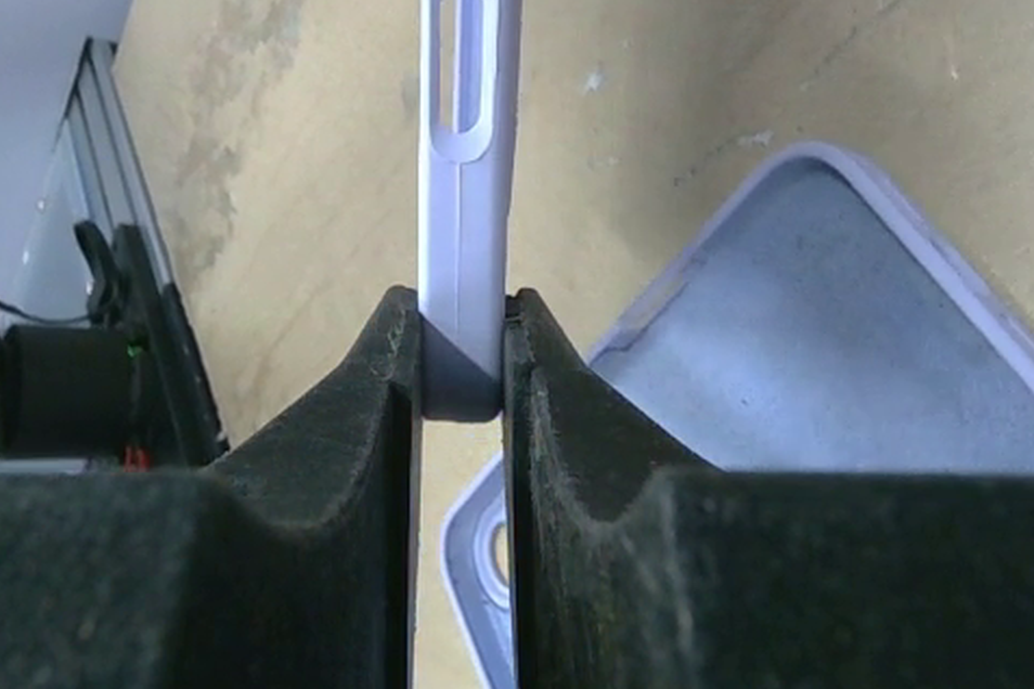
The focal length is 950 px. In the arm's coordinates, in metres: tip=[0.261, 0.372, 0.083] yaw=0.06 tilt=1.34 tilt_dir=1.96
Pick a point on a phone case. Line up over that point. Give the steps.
Phone case: at (493, 16)
Going straight down, the gripper lands at: (743, 340)
Gap right in the image: about 0.032 m, ignoring height (the point only appears left of the landing spot because of the viewpoint)
Gap up in the image: about 0.031 m
Image right, in the arm's axes = (cos(yaw), sin(yaw)) = (cos(0.06), sin(0.06)) = (0.998, 0.060)
Image up, in the arm's axes = (-sin(yaw), cos(yaw)) = (-0.060, 0.998)
Move = gap right * image right + gap up * image up = 0.032 * (0.998, 0.060) + 0.031 * (-0.060, 0.998) = (0.030, 0.033) m
Goal = tip + move = (0.261, 0.372) + (0.030, 0.033) = (0.291, 0.405) m
Length of the move = sqrt(0.030^2 + 0.033^2) = 0.045 m
Already lined up (within 0.02 m)? 0.045 >= 0.02, so no
